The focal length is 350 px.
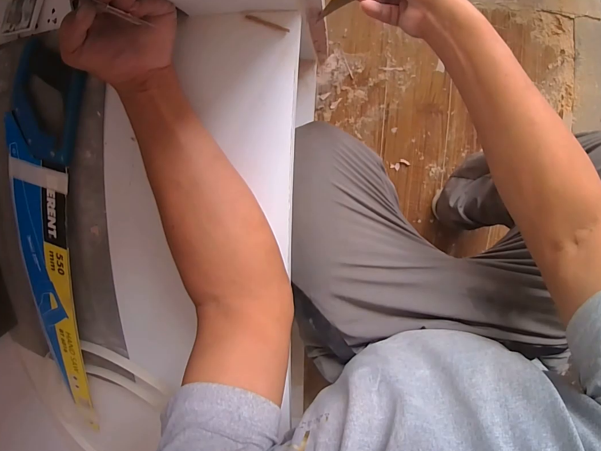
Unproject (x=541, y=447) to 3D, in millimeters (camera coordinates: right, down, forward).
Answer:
(154, 151, 157)

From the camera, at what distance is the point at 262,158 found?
350mm

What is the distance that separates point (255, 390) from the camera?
265 mm

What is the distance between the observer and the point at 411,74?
0.70 m

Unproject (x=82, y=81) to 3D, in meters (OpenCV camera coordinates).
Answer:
(-0.264, -0.166, 0.334)

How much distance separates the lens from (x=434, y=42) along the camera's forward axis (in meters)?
0.30

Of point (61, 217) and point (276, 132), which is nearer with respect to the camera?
point (276, 132)

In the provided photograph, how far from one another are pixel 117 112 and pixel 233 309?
0.857 feet

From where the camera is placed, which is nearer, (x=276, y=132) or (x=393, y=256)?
(x=276, y=132)

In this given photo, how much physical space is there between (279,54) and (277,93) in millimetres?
41

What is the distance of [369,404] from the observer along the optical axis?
0.899 ft

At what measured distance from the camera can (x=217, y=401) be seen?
0.24 metres

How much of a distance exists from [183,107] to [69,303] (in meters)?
0.34

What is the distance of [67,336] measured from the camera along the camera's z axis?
1.450 feet

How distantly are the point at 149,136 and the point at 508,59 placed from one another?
1.138 ft

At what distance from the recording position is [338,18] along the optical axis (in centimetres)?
67.2

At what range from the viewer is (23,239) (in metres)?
0.41

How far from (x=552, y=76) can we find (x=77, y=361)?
3.820 feet

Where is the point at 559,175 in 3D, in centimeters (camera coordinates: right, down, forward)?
(22.2, -4.1, 24.1)

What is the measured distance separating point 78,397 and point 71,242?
1.010 ft
